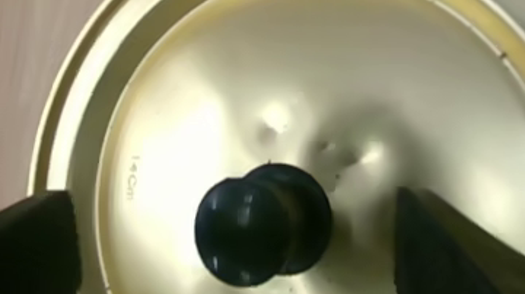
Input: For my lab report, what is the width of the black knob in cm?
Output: 2.3 cm
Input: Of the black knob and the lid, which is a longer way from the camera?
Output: the lid
